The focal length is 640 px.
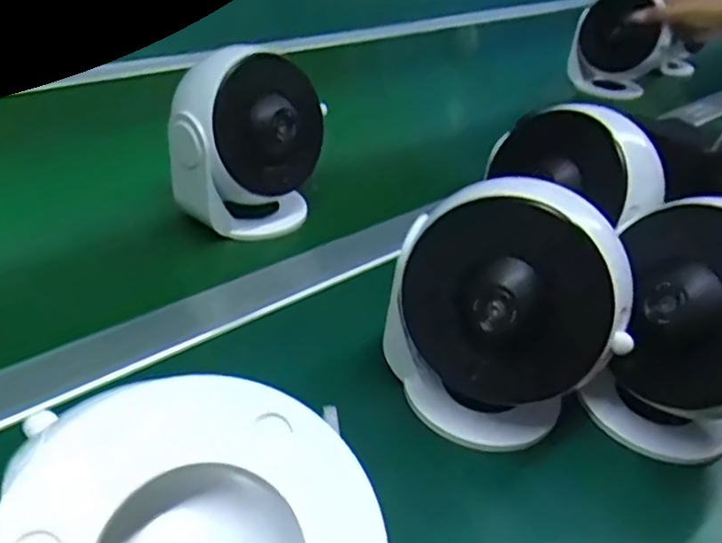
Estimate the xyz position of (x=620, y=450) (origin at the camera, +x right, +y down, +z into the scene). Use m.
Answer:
(0.136, 0.093, 0.334)

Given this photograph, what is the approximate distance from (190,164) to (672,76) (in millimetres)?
791

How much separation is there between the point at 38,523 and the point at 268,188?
0.34 meters

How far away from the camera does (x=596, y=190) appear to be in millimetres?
370

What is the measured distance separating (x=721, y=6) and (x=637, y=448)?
68.2cm

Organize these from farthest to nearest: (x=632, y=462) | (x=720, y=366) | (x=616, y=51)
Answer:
(x=616, y=51)
(x=632, y=462)
(x=720, y=366)

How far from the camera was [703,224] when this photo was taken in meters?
0.30

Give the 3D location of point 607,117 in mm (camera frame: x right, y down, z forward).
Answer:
(144, -90, 374)

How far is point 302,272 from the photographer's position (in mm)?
538

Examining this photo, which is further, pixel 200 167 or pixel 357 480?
pixel 200 167

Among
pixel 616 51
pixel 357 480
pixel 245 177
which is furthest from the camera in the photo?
pixel 616 51

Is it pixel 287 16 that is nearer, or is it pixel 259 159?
pixel 259 159

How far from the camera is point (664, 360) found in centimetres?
30.4

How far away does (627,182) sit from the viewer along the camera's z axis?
0.36 m

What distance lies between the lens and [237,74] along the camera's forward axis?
41.9 cm

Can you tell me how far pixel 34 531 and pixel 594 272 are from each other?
0.747 ft

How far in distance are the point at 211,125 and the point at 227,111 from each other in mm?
14

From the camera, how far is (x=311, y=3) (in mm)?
2163

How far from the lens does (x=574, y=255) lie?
0.28 m

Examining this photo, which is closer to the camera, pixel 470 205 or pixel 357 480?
pixel 357 480

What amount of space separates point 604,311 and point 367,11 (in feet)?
6.71

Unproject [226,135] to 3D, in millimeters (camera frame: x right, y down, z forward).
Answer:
(-87, -88, 418)

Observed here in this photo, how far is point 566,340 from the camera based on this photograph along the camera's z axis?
289mm
